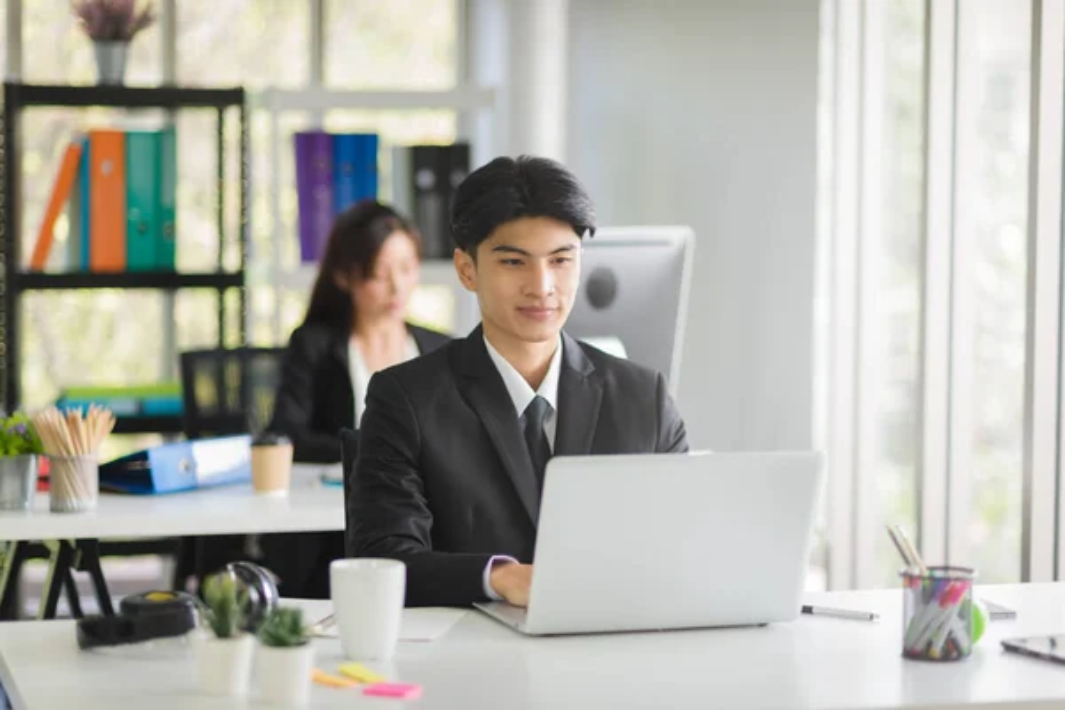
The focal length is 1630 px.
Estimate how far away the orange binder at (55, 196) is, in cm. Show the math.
Edge pixels: (78, 137), (36, 271)
Actual size ~ 39.9 cm
Apparent size = sqrt((78 - 36)**2 + (271 - 137)**2) = 140 px
Depth = focal length * actual size / apparent size = 1630 * 39.9 / 140 = 464.6 cm
